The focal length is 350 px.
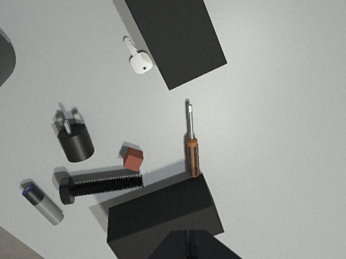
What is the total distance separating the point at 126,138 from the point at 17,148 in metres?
0.149

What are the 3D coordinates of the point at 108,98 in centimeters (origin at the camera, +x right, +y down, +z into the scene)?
(-8.4, -4.0, 44.5)

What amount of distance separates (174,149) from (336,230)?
0.340 metres

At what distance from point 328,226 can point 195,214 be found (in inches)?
11.22

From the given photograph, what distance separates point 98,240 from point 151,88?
277 mm

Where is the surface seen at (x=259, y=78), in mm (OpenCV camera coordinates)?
(114, -67, 457)

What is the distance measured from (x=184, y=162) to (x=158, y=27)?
0.745ft

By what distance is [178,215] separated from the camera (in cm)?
46.3

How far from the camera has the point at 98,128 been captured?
46.4cm

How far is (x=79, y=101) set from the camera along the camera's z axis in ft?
1.451

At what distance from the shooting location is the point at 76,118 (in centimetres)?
44.1

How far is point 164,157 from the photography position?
49.8cm

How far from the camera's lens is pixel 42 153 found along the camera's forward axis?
472 mm

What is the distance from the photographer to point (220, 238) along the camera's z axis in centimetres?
59.0

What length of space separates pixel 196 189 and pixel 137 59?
0.201 meters

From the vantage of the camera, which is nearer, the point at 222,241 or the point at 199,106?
the point at 199,106

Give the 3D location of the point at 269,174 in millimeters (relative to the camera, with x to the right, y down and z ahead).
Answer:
(147, 70, 536)

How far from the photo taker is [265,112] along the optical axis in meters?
0.482

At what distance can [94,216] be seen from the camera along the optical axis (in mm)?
536
